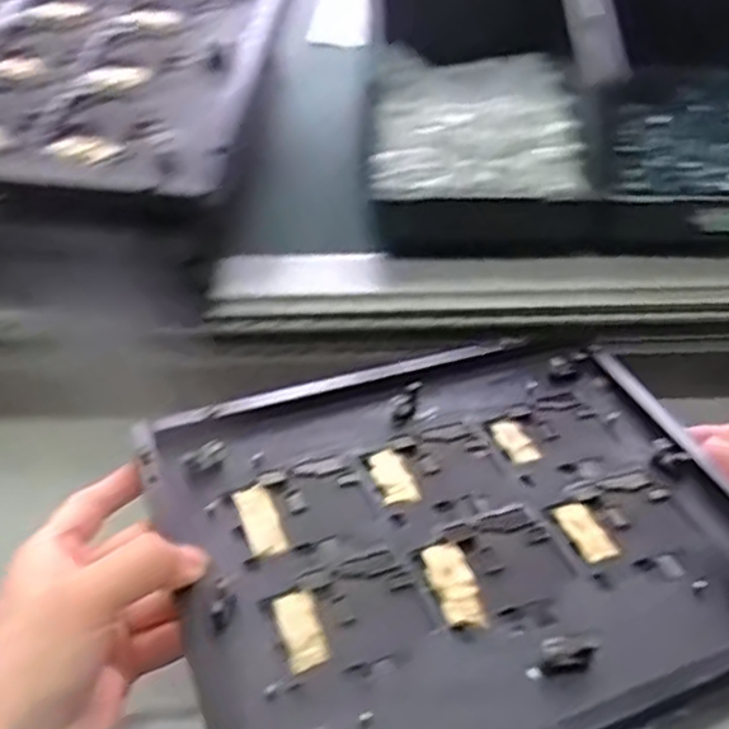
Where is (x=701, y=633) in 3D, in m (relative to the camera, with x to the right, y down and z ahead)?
(0.143, 0.114, 0.333)

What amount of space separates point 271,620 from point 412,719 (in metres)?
0.074

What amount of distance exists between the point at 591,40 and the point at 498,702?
412 millimetres

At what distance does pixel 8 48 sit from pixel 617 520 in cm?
49.0

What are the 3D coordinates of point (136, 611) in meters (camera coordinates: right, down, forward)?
(-0.099, 0.108, 0.364)

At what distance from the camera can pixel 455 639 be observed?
1.099 feet

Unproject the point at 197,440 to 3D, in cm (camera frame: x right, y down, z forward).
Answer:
(-8.4, 3.8, 41.7)

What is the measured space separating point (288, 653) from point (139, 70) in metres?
0.398

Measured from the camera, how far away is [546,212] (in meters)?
0.536

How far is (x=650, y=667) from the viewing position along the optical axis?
12.53 inches

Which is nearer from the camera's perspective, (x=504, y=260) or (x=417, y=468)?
(x=417, y=468)

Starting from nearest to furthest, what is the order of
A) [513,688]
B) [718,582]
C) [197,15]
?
[513,688] → [718,582] → [197,15]

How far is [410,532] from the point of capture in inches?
14.94

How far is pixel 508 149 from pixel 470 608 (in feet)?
1.029

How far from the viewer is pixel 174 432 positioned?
0.419 meters

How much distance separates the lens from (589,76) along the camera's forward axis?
1.708 ft

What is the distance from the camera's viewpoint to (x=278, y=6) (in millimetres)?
576

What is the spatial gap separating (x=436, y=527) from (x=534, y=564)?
1.92 inches

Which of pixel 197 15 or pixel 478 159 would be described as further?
pixel 197 15

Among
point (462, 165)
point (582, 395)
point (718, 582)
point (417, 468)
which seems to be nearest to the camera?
point (718, 582)

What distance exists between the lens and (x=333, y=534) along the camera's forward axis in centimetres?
38.1

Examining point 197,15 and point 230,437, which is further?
point 197,15

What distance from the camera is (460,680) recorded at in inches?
12.58
